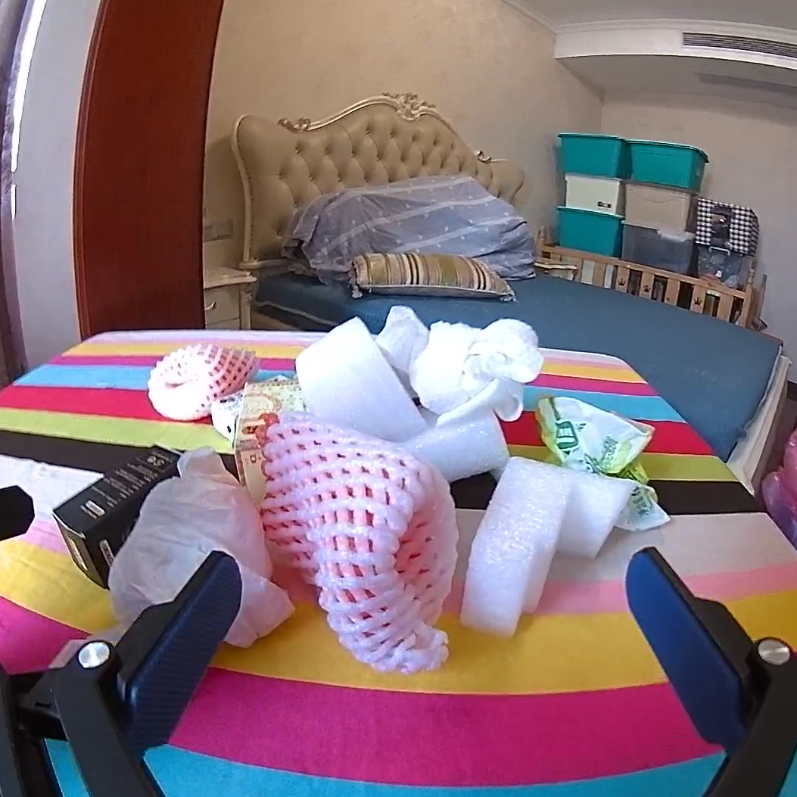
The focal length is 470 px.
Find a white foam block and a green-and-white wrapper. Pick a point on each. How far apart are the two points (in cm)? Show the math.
White foam block: at (507, 546), depth ≈ 20.1 cm
Green-and-white wrapper: at (596, 446), depth ≈ 27.8 cm
Difference in the image plane ≈ 7.9 cm
Depth difference = 27.8 − 20.1 = 7.7 cm
Distance = √(difference in the image plane² + depth difference²) = √(7.9² + 7.7²) = 11.0 cm
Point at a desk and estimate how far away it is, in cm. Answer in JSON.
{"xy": [405, 729], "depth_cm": 15.2}
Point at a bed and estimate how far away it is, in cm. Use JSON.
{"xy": [626, 335], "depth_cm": 134.5}
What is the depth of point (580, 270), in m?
3.48
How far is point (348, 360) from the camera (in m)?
0.27
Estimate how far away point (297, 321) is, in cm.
177.1
